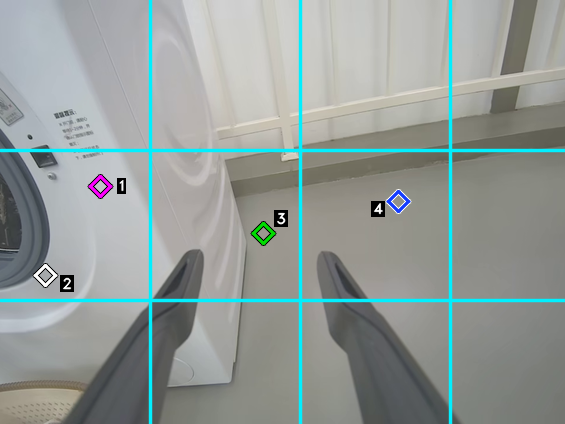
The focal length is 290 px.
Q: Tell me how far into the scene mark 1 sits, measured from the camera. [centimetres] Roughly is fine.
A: 26 cm
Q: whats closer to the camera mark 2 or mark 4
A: mark 2
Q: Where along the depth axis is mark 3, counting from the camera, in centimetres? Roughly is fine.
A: 84 cm
